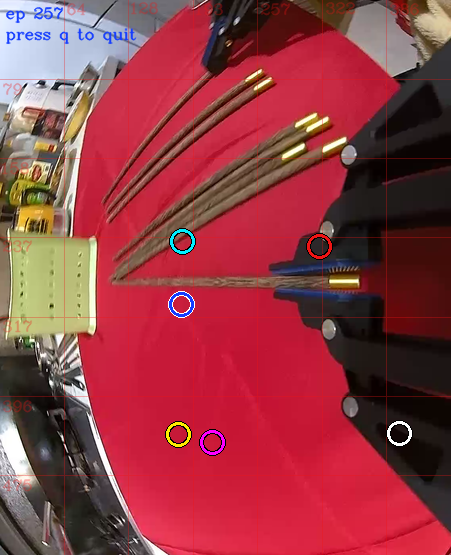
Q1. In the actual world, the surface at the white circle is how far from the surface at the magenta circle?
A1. 15.6 centimeters

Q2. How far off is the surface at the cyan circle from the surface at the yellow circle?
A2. 17.2 centimeters

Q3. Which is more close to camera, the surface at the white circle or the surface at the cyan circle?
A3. the surface at the white circle

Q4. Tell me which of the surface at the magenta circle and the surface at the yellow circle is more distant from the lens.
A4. the surface at the yellow circle

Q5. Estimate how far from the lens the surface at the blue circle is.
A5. 18.9 centimeters

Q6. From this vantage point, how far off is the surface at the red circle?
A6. 8.7 centimeters

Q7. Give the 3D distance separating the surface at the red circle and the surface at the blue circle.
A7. 12.8 centimeters

